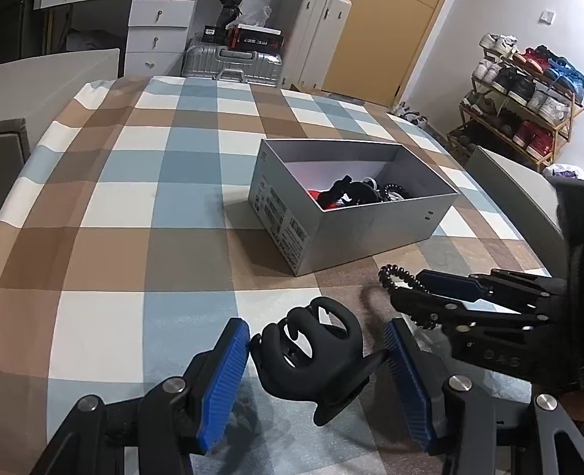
**Looking at this photo, is point (x=138, y=77) farther from the camera than point (x=515, y=69)?**
no

**what is distance of point (x=507, y=38) to the camera**
About 44.5 inches.

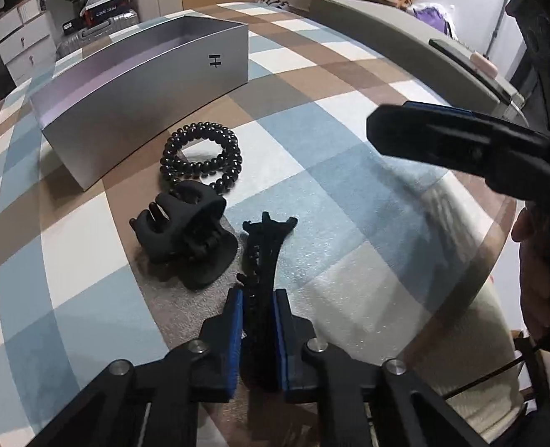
**Looking at this photo, is point (x=286, y=143) farther from the camera than point (x=323, y=288)?**
yes

**what is distance of point (x=236, y=92) to the camera**
About 8.5 inches.

